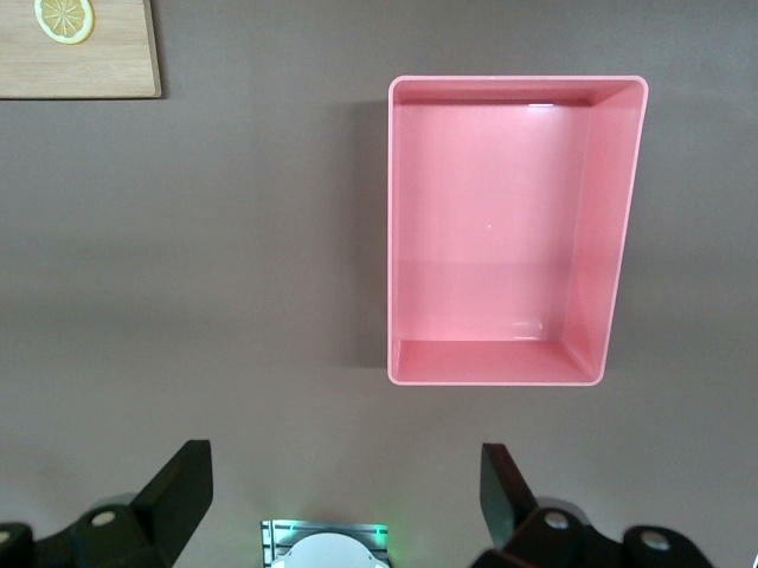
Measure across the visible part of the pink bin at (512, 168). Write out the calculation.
True size ≈ 25.7 cm
Opposite edges: (389, 231), (624, 231)
Apparent size = 624 − 389 = 235 px
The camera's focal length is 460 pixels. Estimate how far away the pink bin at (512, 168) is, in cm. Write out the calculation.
Distance = focal length × true size ÷ apparent size = 460 × 25.7 ÷ 235 = 50.3 cm
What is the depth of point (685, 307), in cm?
58.2
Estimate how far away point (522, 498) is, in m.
0.115
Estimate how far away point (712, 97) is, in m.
0.509
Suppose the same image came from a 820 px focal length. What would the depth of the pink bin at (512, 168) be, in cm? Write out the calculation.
Distance = focal length × true size ÷ apparent size = 820 × 25.7 ÷ 235 = 89.7 cm
